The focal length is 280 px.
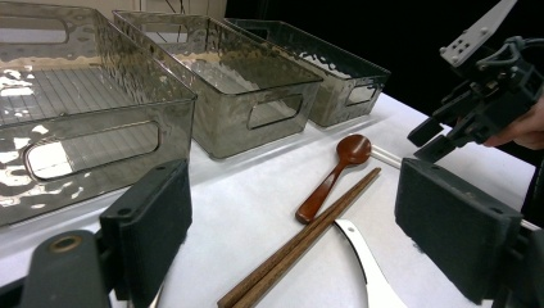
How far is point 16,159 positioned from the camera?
0.163 m

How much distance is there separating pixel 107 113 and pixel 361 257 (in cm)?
21.3

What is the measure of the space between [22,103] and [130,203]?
0.319 metres

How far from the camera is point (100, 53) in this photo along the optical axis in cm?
38.5

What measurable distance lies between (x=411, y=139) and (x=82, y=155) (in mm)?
385

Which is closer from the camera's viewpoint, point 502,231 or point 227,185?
point 502,231

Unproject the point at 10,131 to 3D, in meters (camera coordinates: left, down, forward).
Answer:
(0.145, -0.013, 0.153)

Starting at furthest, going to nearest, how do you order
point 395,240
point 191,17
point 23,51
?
point 191,17 > point 23,51 > point 395,240

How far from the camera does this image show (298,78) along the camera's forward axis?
37.5 cm

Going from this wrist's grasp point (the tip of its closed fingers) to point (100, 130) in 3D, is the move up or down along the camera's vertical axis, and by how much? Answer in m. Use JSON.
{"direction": "up", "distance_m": 0.024}

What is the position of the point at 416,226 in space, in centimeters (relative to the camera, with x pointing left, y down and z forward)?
(-4.9, 2.4, 9.3)

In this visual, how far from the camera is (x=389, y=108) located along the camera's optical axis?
540 millimetres

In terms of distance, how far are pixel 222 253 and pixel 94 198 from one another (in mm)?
111

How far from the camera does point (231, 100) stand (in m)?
0.250

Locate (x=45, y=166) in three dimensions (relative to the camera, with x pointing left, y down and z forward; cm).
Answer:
(18.9, 1.0, 23.1)

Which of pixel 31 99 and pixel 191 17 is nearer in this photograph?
pixel 31 99

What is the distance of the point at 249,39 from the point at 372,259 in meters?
0.352

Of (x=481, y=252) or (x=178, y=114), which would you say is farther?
(x=178, y=114)

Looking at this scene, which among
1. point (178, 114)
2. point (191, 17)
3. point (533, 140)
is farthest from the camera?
point (191, 17)

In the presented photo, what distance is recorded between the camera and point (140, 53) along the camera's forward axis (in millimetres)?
290

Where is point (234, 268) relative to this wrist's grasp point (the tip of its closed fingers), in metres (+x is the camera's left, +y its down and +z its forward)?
(0.037, 0.075, 0.085)

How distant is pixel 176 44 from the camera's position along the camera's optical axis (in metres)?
0.460

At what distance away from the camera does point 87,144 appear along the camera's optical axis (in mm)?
262

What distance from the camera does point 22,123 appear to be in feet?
0.512

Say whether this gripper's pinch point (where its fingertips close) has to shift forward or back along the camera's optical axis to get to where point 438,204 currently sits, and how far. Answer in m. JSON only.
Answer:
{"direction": "back", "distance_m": 0.030}

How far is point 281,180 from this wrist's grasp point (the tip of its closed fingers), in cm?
17.8

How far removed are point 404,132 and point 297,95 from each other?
243 millimetres
